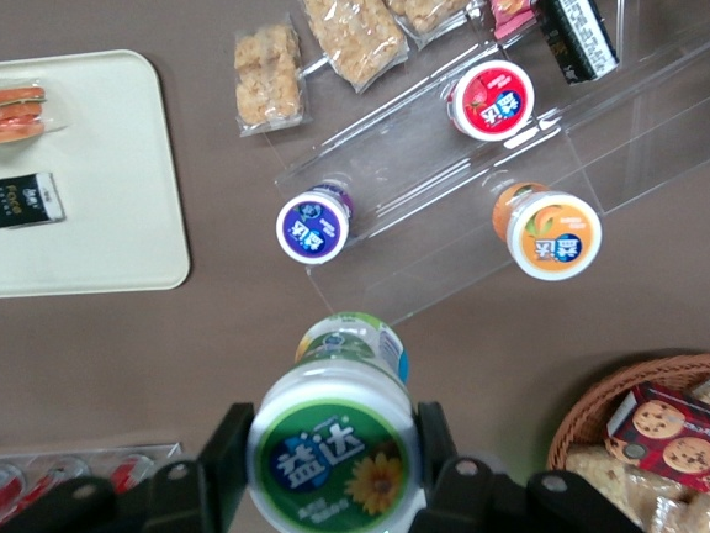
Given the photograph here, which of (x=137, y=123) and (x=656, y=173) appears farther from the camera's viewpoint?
(x=137, y=123)

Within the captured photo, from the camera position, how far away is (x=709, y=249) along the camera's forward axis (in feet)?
1.647

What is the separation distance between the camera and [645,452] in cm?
48.5

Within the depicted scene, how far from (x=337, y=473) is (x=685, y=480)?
0.521 m

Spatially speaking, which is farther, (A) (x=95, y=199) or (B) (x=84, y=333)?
(B) (x=84, y=333)

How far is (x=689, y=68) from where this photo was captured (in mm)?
456

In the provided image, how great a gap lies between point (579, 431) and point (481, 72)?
0.421 meters

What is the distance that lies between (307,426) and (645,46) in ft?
1.675

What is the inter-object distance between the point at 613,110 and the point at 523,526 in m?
0.492

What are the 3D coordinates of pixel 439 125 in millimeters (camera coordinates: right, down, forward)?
(89, -149, 496)

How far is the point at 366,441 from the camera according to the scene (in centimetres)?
13.6

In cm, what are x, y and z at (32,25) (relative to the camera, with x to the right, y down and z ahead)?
(-34.7, -26.0, 51.2)

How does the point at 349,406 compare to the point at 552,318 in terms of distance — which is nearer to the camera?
the point at 349,406

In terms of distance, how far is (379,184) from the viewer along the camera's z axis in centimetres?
51.9

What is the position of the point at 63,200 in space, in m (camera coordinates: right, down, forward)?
(-0.342, -0.077, 0.561)

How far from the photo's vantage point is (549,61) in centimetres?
46.5

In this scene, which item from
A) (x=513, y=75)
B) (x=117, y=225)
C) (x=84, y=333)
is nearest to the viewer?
(x=513, y=75)

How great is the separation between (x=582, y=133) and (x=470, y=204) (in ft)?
0.442

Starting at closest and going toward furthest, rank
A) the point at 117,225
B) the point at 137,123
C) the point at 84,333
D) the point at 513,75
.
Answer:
the point at 513,75 → the point at 137,123 → the point at 117,225 → the point at 84,333

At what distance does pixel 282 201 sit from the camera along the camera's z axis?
1.760ft

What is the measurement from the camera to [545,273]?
0.967 ft

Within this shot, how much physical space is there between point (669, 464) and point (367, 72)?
19.78 inches

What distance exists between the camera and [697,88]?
46.0 cm
